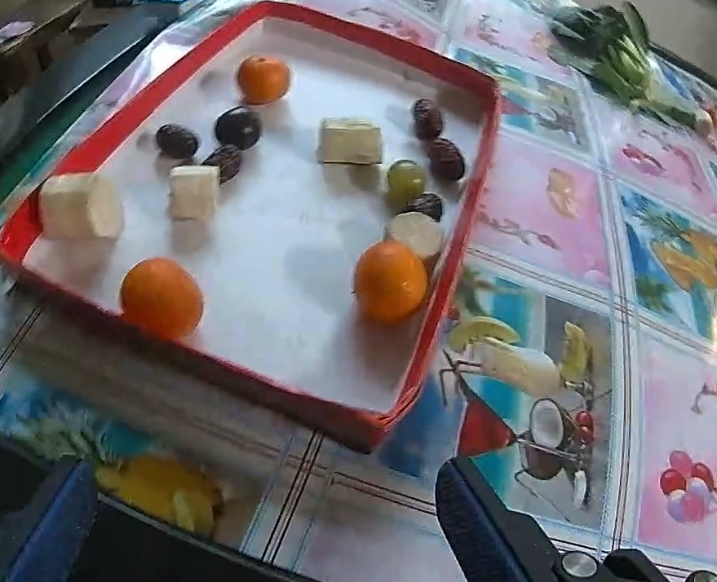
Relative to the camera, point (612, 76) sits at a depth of 18.2 inches.
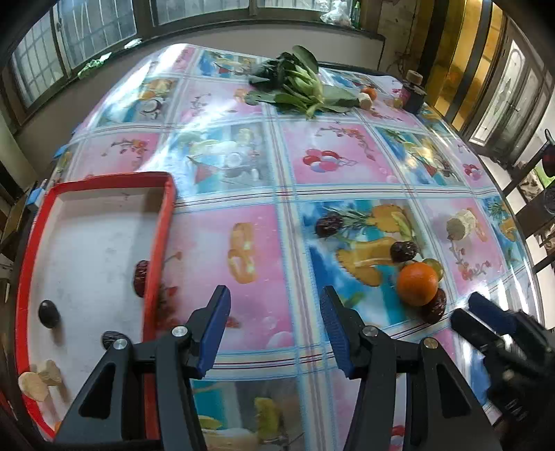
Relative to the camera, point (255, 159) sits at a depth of 8.9 inches.
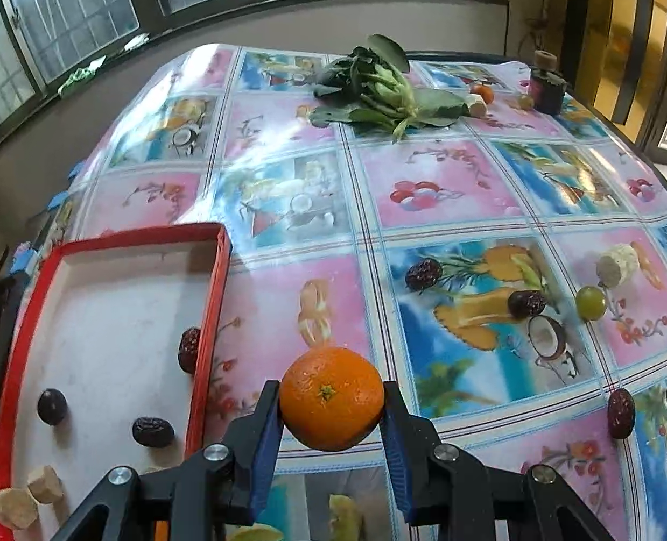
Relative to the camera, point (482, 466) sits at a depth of 2.6 inches.
